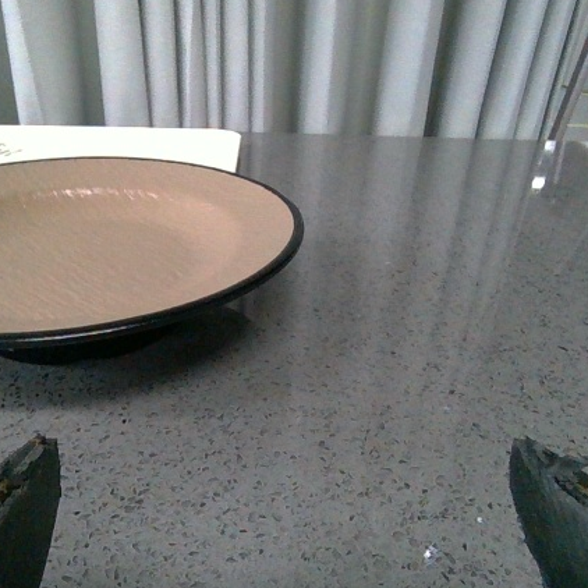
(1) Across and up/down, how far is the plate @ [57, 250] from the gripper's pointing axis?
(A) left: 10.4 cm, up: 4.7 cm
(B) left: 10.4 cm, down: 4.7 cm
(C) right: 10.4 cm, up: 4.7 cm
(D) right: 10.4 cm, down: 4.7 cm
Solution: (B) left: 10.4 cm, down: 4.7 cm
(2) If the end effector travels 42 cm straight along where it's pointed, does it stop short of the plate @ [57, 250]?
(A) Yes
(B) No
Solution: (B) No
